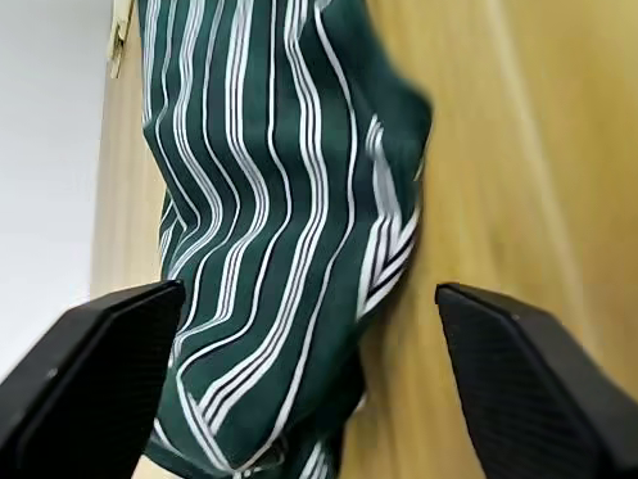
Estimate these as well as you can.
What's the camera's distance to the spot at pixel x=406, y=251? -> 13 cm
What is the depth value of the spot at pixel x=274, y=242? -> 17 cm
Compute the depth of the striped shirt located at x=270, y=208 in camera coordinates. -> 18 cm
Depth of the spot at pixel x=478, y=247 from the viewer? -> 11 cm
whether the spot at pixel x=312, y=233 is farther from the viewer than the spot at pixel x=186, y=18
Write 1 for yes and 0 for no. -> 0
how far apart the striped shirt located at x=270, y=208 and the spot at pixel x=274, y=242 -> 2 cm
i need the depth for the spot at pixel x=589, y=276 -> 9 cm
the depth at the spot at pixel x=634, y=280? -> 8 cm
